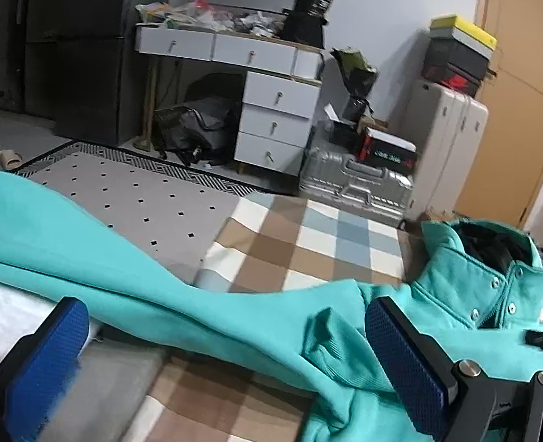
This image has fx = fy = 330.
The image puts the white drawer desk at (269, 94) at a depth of 144.4cm.
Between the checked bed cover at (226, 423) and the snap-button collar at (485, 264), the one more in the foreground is the checked bed cover.
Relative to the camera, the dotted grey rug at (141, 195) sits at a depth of 128.6cm.
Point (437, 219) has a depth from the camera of 145.0cm.
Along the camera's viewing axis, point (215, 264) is 40.2cm out.
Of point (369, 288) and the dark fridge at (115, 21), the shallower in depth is point (369, 288).
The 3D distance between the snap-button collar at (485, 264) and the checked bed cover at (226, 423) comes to 45.3cm.
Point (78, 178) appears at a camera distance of 128.9cm.
